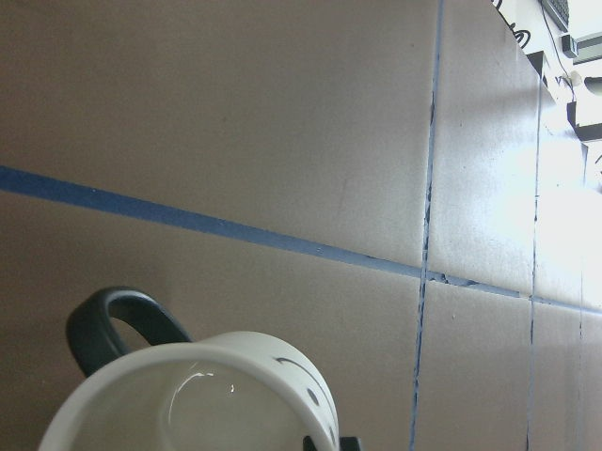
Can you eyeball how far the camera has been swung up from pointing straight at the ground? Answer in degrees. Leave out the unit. 48
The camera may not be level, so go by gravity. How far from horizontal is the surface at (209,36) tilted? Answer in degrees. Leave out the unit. 0
